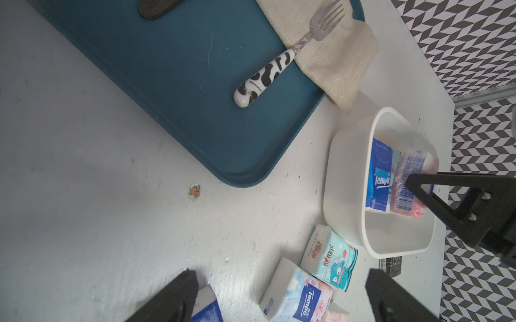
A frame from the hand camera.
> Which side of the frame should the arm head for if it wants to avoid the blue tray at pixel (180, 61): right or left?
right
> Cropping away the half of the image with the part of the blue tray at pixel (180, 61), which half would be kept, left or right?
right
